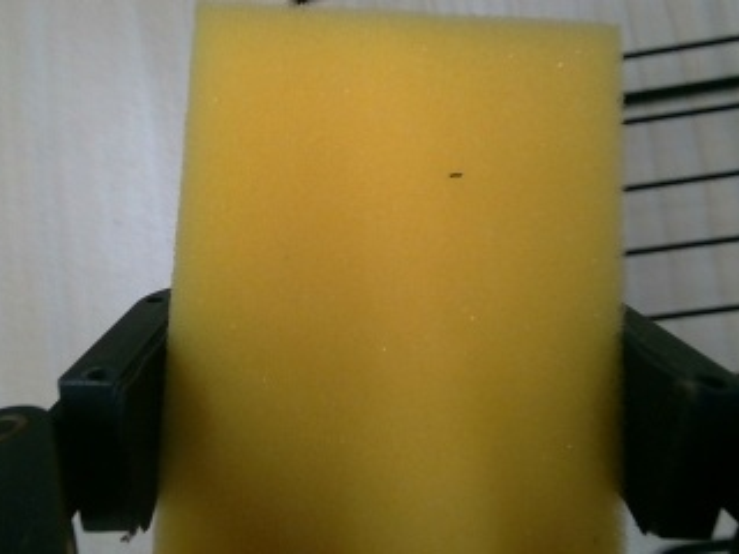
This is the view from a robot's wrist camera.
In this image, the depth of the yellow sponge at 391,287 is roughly 65 mm.
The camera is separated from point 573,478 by 68 mm.
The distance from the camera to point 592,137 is 71 mm.
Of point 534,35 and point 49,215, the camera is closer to point 534,35.
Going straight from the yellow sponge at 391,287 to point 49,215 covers 159 mm.
